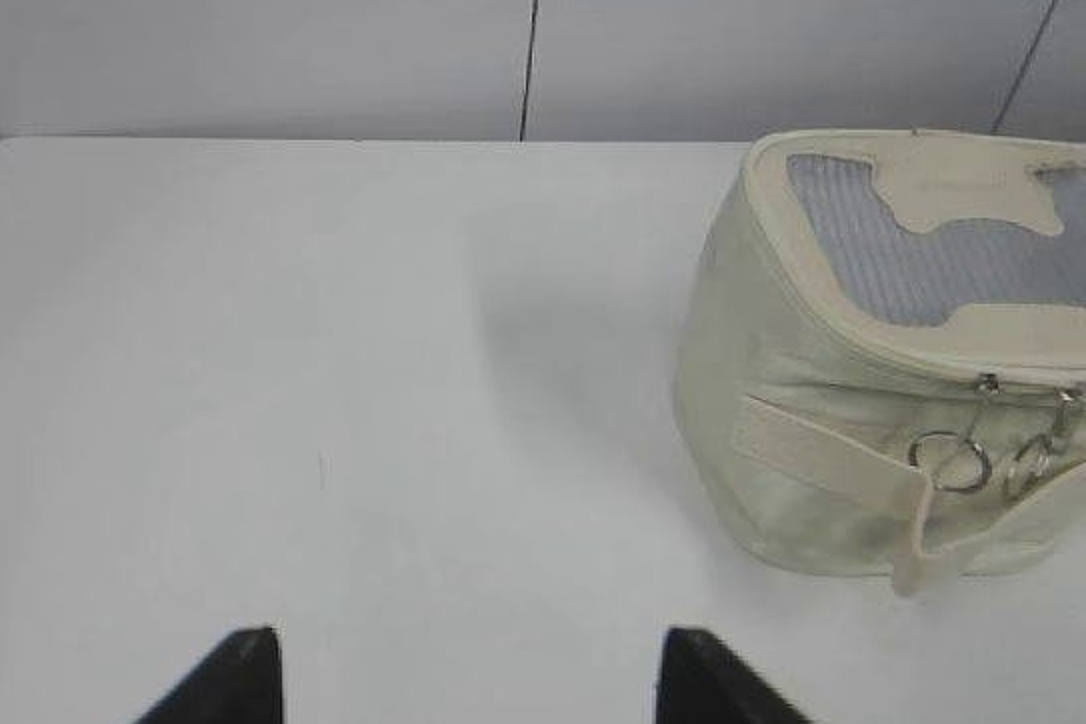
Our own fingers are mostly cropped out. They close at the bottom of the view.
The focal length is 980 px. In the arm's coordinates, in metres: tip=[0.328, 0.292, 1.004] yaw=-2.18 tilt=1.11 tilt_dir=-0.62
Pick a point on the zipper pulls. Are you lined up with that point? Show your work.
Zipper pulls: at (987, 461)
Where the gripper would land if it went straight down: below the image
Error right in the image: about 0.200 m
Error up in the image: about 0.188 m
Image right, in the arm's axes = (cos(yaw), sin(yaw)) = (cos(-2.18), sin(-2.18)) = (-0.572, -0.820)
Image up, in the arm's axes = (-sin(yaw), cos(yaw)) = (0.820, -0.572)
Move = error right * image right + error up * image up = 0.200 * (-0.572, -0.820) + 0.188 * (0.820, -0.572) = (0.040, -0.272) m
Target = tip + move = (0.328, 0.292) + (0.040, -0.272) = (0.368, 0.020) m
Distance to move = sqrt(0.040^2 + (-0.272)^2) = 0.275 m
Lined up (within 0.02 m)? 0.275 >= 0.02, so no
